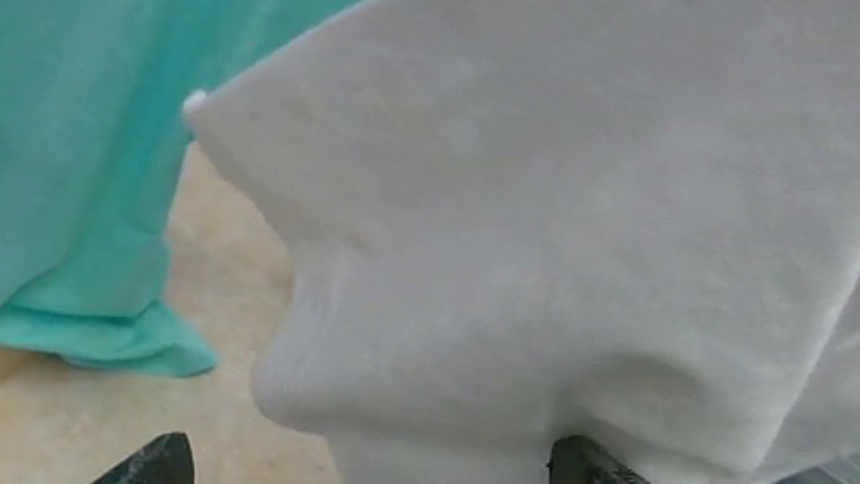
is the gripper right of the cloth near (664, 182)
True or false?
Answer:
false
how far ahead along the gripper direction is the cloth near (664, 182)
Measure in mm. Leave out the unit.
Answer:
25
